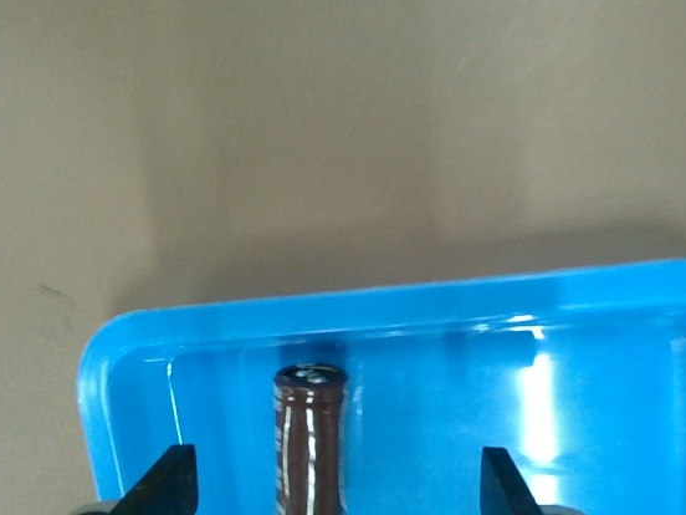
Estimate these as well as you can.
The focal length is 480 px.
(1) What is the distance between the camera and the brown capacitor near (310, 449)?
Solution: Roughly 18.8cm.
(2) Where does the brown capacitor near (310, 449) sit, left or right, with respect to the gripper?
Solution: Going by the photo, left.
